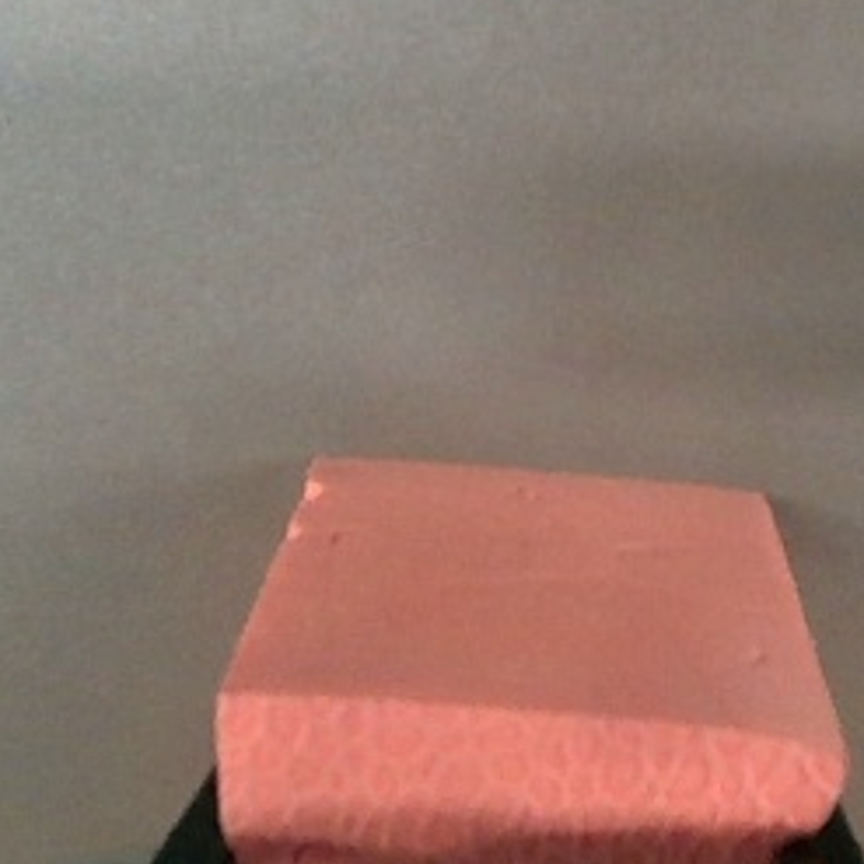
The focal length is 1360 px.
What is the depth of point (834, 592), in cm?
18.3
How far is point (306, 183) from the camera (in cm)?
16.6
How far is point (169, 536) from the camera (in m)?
0.178
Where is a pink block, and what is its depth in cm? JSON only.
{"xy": [526, 732], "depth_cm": 12.7}
